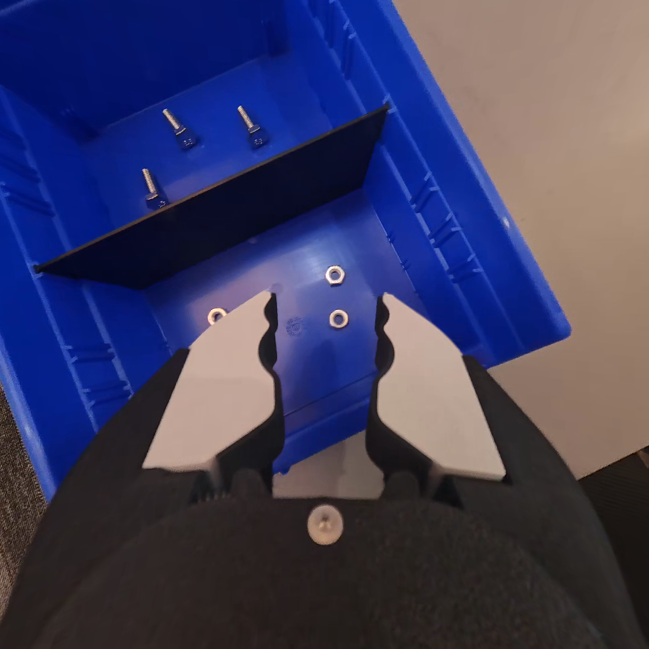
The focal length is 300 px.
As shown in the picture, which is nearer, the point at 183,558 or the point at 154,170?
the point at 183,558

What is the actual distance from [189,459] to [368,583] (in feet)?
0.134

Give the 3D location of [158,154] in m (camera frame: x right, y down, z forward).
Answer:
(-0.129, -0.132, 0.232)

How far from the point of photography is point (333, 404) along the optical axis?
20.9 centimetres

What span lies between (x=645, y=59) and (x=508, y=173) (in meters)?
0.145

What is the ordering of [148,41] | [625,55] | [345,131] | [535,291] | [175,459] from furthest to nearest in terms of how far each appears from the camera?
[625,55]
[148,41]
[345,131]
[535,291]
[175,459]

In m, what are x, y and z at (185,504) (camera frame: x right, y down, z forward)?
(-0.026, 0.033, 0.056)

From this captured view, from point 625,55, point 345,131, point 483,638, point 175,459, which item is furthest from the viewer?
point 625,55

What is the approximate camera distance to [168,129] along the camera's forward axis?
0.233m

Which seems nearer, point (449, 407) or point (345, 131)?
point (449, 407)

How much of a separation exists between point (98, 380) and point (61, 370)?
0.018 m

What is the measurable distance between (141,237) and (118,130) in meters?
0.139

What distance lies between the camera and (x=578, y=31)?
0.232m

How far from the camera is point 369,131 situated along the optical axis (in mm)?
163

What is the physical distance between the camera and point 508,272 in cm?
13.0

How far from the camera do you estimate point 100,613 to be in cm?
4.1

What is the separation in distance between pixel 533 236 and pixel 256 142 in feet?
0.729

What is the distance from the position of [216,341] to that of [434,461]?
70 mm

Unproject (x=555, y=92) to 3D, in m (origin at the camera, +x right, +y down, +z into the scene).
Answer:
(0.182, -0.183, 0.230)

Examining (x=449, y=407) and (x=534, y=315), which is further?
(x=534, y=315)

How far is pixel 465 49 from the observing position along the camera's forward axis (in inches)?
9.20

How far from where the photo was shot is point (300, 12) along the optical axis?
7.64 inches

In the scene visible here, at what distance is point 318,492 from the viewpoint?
0.218 m
